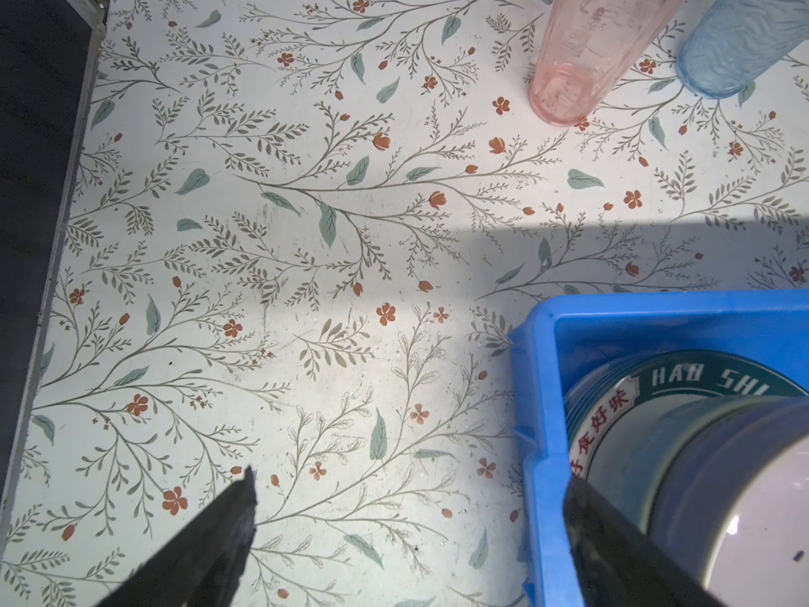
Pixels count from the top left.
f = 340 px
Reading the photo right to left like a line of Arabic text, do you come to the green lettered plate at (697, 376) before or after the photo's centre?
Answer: before
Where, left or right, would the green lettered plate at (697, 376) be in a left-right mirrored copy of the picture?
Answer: left
